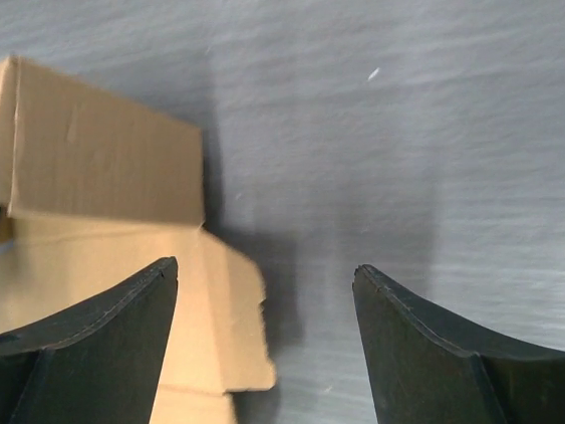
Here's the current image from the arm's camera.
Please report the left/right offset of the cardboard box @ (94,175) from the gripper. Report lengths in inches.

The side-to-side move that centers the gripper on the cardboard box @ (94,175) is 2.5 in left.

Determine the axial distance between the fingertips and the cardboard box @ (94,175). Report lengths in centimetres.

Depth-wise, along the approach, the cardboard box @ (94,175) lies in front of the fingers by 2.6 cm.

